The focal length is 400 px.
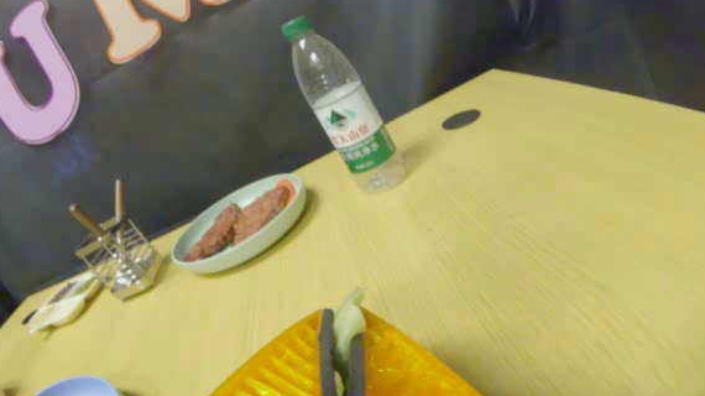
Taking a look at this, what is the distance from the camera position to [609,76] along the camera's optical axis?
70.6 cm

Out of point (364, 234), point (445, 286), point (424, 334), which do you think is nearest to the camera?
point (424, 334)

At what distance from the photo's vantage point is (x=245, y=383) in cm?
10.0

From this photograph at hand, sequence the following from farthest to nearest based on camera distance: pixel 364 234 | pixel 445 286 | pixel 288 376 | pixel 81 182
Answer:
pixel 81 182 → pixel 364 234 → pixel 445 286 → pixel 288 376

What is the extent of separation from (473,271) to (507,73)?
534 millimetres

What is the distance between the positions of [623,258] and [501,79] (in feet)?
1.702

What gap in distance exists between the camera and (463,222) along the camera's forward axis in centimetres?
33.8

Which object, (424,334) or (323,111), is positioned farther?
(323,111)

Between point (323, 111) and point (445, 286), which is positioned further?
point (323, 111)

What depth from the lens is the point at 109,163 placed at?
29.77 inches

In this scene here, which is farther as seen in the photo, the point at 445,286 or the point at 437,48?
the point at 437,48

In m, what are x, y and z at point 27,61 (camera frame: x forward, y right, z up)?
(0.636, -0.727, 0.323)

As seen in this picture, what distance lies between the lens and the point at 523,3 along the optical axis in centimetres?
66.4

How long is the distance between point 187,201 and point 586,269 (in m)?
0.773

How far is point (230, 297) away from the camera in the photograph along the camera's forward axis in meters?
0.402

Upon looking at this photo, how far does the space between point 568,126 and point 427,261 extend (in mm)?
239

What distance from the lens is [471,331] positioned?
229mm

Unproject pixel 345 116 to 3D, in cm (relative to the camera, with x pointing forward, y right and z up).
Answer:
(42.0, -0.7, 9.8)

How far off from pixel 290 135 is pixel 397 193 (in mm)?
404

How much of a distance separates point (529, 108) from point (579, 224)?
27.5 centimetres

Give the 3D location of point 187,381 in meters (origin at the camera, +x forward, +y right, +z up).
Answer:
(0.298, -0.140, -0.186)

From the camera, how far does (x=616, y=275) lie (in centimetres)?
20.5

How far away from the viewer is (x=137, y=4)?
0.632 m
